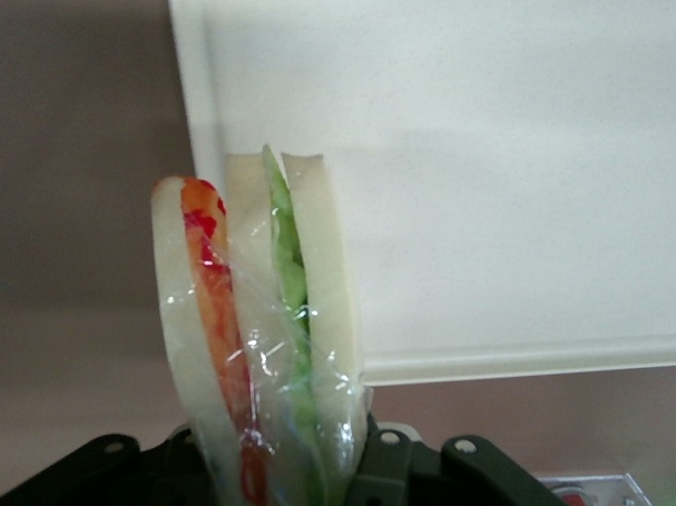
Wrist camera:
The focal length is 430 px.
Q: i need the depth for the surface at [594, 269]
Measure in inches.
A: 10.5 in
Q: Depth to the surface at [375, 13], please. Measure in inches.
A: 7.2 in
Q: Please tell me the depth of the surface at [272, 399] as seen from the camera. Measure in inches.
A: 3.8 in
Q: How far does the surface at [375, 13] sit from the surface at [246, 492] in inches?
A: 7.1 in
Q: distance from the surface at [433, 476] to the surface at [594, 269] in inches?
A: 8.4 in
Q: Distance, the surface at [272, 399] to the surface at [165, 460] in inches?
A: 1.3 in
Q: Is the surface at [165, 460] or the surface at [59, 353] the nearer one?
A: The surface at [165, 460]
